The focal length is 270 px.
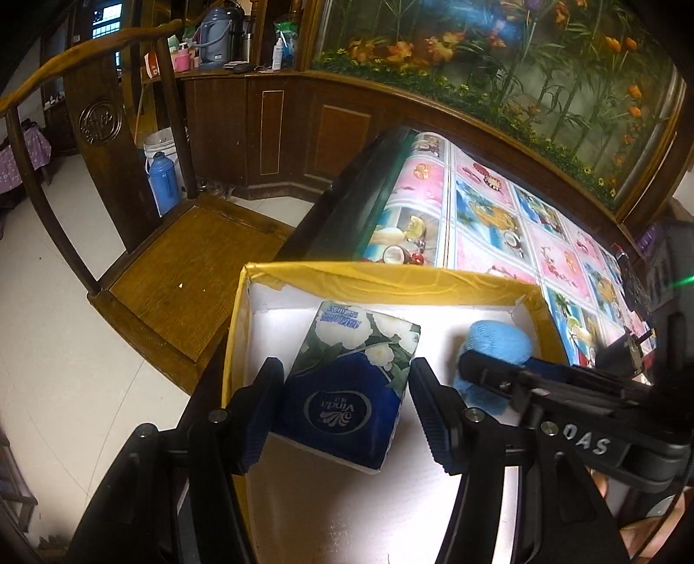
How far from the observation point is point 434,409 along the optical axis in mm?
83

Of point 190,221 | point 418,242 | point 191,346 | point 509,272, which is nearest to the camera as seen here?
point 418,242

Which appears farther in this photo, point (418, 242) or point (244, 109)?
point (244, 109)

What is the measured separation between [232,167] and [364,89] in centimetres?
79.4

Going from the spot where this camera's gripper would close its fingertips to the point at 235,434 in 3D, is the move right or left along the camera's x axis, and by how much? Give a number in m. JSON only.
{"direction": "left", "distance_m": 0.034}

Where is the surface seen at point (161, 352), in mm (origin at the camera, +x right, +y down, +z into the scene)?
(-335, 109, 390)

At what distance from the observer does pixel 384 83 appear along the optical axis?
2.927 feet

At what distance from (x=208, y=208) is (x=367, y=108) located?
829 millimetres

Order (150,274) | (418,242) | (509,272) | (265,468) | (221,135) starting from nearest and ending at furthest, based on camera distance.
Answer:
1. (265,468)
2. (418,242)
3. (509,272)
4. (150,274)
5. (221,135)

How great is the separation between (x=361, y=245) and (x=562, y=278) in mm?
313

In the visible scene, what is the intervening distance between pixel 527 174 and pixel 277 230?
3.696ft

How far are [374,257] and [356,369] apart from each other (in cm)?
13.6

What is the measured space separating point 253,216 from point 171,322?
1.087 ft

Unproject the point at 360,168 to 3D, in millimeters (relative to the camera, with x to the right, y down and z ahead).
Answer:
(19, -166, 331)

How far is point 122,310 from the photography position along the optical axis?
40.9cm

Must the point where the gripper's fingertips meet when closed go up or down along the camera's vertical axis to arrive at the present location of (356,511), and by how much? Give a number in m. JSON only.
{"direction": "down", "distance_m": 0.087}

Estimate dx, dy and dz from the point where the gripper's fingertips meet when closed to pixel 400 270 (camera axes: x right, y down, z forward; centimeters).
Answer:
(3.4, -4.8, 3.1)

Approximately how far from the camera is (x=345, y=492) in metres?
0.118

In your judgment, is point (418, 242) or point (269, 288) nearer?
point (269, 288)

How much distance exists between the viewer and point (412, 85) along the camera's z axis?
2.866 ft

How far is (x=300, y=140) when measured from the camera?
1.190 m

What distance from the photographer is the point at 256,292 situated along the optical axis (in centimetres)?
14.8

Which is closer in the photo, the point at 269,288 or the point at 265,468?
the point at 265,468

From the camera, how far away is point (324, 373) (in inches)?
4.40

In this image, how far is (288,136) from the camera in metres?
1.173

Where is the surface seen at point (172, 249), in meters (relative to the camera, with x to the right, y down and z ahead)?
(-0.404, -0.100, 0.520)

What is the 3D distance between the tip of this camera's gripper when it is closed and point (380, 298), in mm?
60
